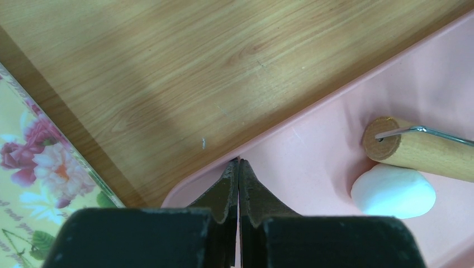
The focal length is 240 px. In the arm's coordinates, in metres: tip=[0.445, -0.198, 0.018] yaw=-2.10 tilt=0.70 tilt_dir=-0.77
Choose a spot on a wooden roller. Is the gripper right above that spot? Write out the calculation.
Wooden roller: at (418, 151)
Going straight down, the gripper lands at: (237, 161)
Offset right in the picture ≈ 0.107 m
Offset up in the picture ≈ 0.011 m
Picture right, in the arm's axes = (cos(yaw), sin(yaw)) = (cos(-2.10), sin(-2.10)) = (-0.505, -0.863)
Picture up, in the arm's axes = (-sin(yaw), cos(yaw)) = (0.863, -0.505)
Move = offset right × picture right + offset up × picture up = 0.107 × (-0.505, -0.863) + 0.011 × (0.863, -0.505) = (-0.045, -0.098) m
Target = tip + move = (0.445, -0.198) + (-0.045, -0.098) = (0.400, -0.296) m
Length of the move = √((-0.045)² + (-0.098)²) = 0.108 m
Lined up (within 0.02 m)? 0.108 ≥ 0.02, so no
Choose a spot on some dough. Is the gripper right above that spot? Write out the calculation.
Dough: at (392, 192)
Going straight down, the gripper lands at: (237, 161)
Offset right in the picture ≈ 0.096 m
Offset up in the picture ≈ -0.017 m
Picture right, in the arm's axes = (cos(yaw), sin(yaw)) = (cos(-2.10), sin(-2.10)) = (-0.505, -0.863)
Picture up, in the arm's axes = (-sin(yaw), cos(yaw)) = (0.863, -0.505)
Move = offset right × picture right + offset up × picture up = 0.096 × (-0.505, -0.863) + (-0.017) × (0.863, -0.505) = (-0.063, -0.074) m
Target = tip + move = (0.445, -0.198) + (-0.063, -0.074) = (0.382, -0.272) m
Length of the move = √((-0.063)² + (-0.074)²) = 0.097 m
Lined up (within 0.02 m)? 0.097 ≥ 0.02, so no
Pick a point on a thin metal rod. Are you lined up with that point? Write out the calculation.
Thin metal rod: at (415, 128)
Going straight down, the gripper lands at: (237, 161)
Offset right in the picture ≈ 0.103 m
Offset up in the picture ≈ 0.024 m
Picture right, in the arm's axes = (cos(yaw), sin(yaw)) = (cos(-2.10), sin(-2.10)) = (-0.505, -0.863)
Picture up, in the arm's axes = (-sin(yaw), cos(yaw)) = (0.863, -0.505)
Move = offset right × picture right + offset up × picture up = 0.103 × (-0.505, -0.863) + 0.024 × (0.863, -0.505) = (-0.031, -0.101) m
Target = tip + move = (0.445, -0.198) + (-0.031, -0.101) = (0.414, -0.299) m
Length of the move = √((-0.031)² + (-0.101)²) = 0.106 m
Lined up (within 0.02 m)? 0.106 ≥ 0.02, so no
